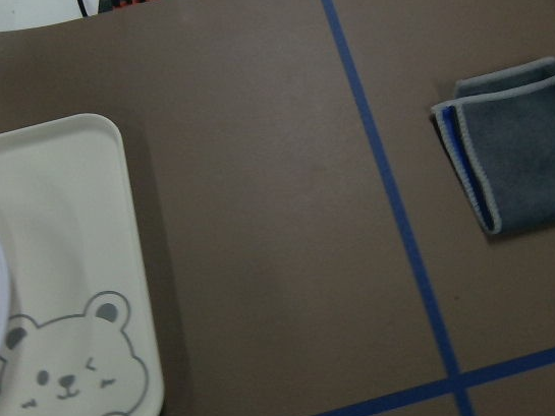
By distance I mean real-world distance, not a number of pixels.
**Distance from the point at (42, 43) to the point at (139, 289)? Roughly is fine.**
26 cm

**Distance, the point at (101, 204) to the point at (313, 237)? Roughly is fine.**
18 cm

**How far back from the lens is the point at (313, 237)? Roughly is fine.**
37 cm

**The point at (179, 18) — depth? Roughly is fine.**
44 cm

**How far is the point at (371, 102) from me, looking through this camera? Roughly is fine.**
41 cm

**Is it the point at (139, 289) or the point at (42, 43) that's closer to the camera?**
the point at (139, 289)

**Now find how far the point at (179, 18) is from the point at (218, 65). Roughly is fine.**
7 cm

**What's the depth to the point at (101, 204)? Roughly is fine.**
39 cm

